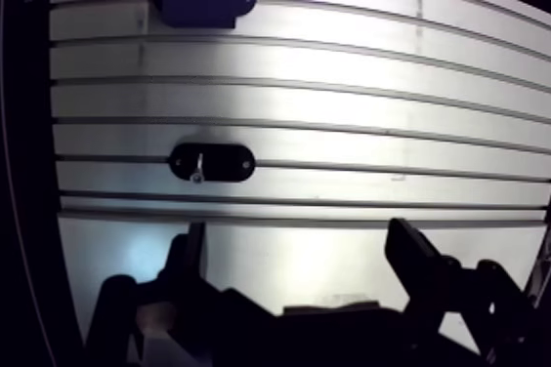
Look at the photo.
Q1. Tell me the width of the black oval holder at pixel <231, 163> in the real world. [inches] Round it.
A1. 2 in

Q2. Roughly how long would you say the black oval holder at pixel <231, 163> is? [inches] Round it.
A2. 4 in

Q3. What is the depth value of the black oval holder at pixel <231, 163>? [inches] Round it.
A3. 18 in

